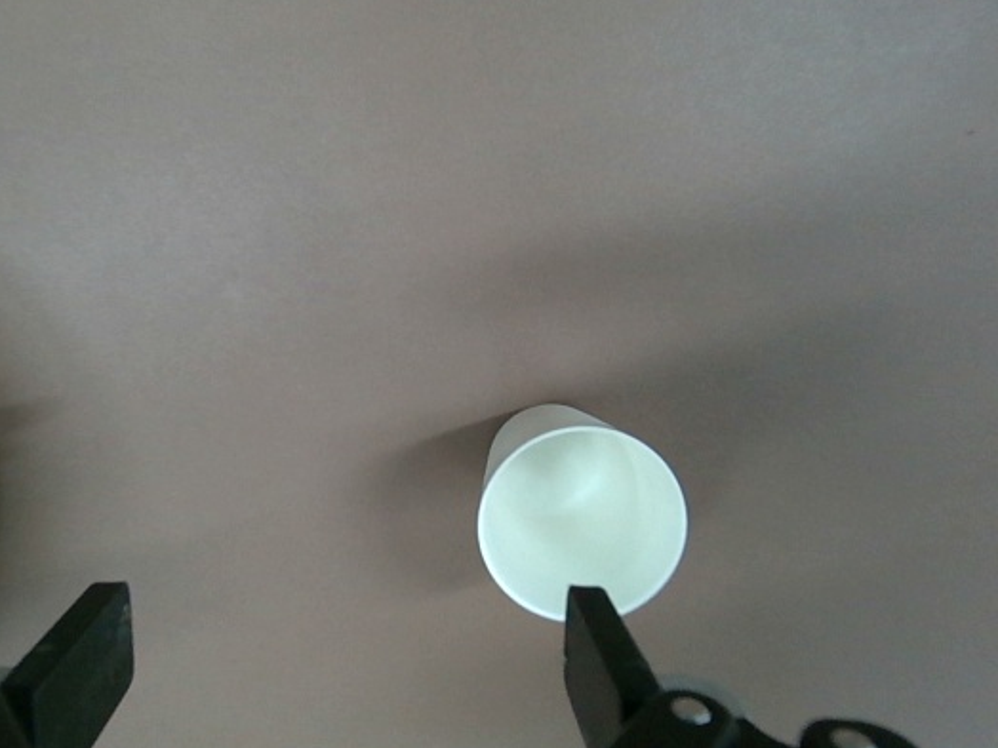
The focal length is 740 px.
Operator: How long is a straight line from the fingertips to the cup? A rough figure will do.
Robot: About 21 cm straight-line.
